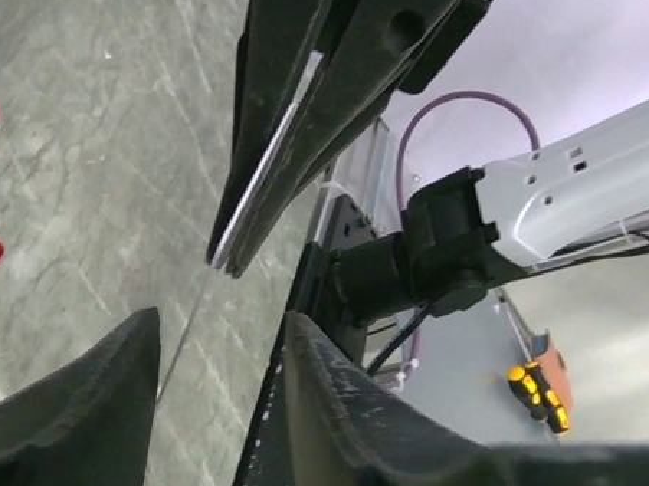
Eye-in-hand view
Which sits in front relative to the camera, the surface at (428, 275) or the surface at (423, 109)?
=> surface at (428, 275)
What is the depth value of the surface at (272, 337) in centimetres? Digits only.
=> 43.8
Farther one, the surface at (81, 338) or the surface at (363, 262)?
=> surface at (363, 262)
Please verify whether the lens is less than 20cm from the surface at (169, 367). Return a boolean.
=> false
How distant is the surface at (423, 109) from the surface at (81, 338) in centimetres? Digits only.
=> 51.6
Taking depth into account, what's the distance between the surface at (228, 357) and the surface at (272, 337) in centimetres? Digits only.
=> 5.3
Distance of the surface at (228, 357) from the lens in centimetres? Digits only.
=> 39.2
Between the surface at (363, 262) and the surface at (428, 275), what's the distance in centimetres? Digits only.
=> 6.3
